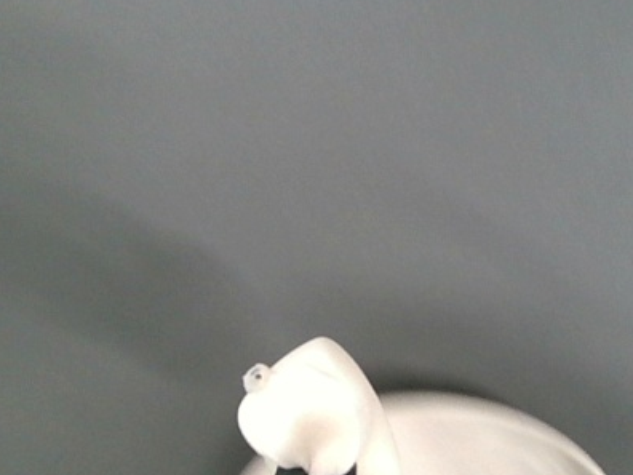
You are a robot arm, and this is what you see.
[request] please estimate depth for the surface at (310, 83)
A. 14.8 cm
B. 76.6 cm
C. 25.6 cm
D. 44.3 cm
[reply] C.
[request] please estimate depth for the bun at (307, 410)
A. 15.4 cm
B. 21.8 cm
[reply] A.
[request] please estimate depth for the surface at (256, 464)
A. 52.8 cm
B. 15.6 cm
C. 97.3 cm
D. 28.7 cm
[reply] D.
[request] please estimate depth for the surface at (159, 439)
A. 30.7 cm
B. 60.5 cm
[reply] A.
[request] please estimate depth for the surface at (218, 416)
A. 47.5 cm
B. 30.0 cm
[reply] B.
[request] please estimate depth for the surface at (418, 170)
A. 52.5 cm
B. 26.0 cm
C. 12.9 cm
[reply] B.
